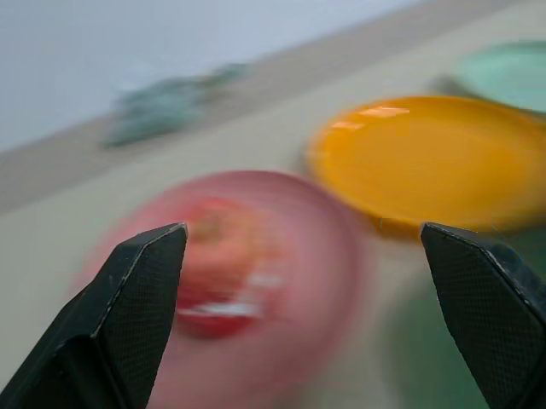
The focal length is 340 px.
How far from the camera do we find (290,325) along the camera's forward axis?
7.81 inches

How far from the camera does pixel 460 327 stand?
0.082 meters

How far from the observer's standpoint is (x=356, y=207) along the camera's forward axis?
0.250m

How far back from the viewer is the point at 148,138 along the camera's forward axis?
43.6 cm

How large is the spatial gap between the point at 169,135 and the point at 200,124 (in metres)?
0.042

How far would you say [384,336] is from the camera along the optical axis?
0.186 metres

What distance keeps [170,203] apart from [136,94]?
12.23 inches

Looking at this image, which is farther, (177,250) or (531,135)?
(531,135)

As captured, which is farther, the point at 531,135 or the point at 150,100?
the point at 150,100

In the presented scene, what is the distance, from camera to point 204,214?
0.894 ft

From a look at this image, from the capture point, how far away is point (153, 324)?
2.93 inches

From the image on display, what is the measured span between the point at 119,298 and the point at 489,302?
75 mm

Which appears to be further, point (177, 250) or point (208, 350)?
point (208, 350)

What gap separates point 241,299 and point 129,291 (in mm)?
156

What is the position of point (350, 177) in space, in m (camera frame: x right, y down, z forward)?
(0.067, -0.025, 0.293)

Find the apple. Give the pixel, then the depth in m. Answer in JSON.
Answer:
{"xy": [223, 265], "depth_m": 0.229}

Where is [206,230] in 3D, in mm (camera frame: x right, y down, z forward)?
(-50, 19, 254)

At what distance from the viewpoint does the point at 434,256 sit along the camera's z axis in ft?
0.306
